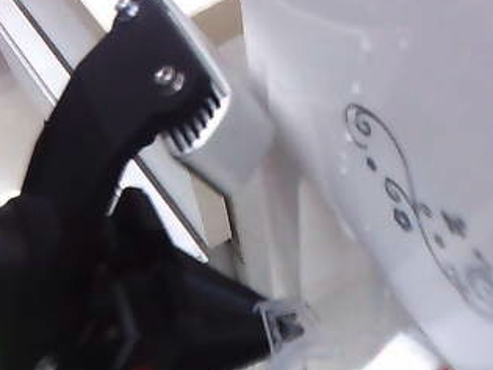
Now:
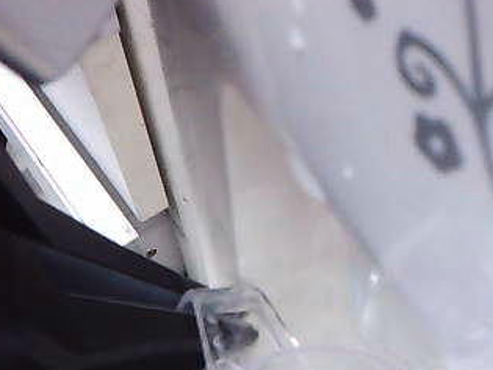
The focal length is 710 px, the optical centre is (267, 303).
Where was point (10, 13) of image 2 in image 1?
[224, 164]
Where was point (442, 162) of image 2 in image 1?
[405, 227]
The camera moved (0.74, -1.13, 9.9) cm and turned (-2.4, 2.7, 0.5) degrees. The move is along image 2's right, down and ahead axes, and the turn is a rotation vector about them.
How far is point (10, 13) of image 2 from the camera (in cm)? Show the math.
Same point in image 1: (224, 164)
Lens distortion: small
With the camera's turn undone = (224, 164) rotated by (2.4, -2.7, -0.5) degrees = (188, 133)
Disparity in x = 188 - 10 = 178 px
Pixels from centre = 188 - 267 = -79 px
Depth = (focal length * move right - pixels from centre * move ahead) / disparity = (710 * 0.74 - (-79) * 9.9) / 178 = (525.4 - (-782.1)) / 178 = 1307.5 / 178 = 7.3 cm
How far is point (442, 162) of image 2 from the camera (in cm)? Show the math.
Same point in image 1: (405, 227)
Lens distortion: small
With the camera's turn undone = (405, 227) rotated by (2.4, -2.7, -0.5) degrees = (370, 196)
Disparity in x = 370 - 442 = -72 px
Pixels from centre = 370 - 267 = 103 px
Depth = (focal length * move right - pixels from centre * move ahead) / disparity = (710 * 0.74 - 103 * 9.9) / (-72) = (525.4 - 1019.7) / (-72) = -494.3 / (-72) = 6.9 cm
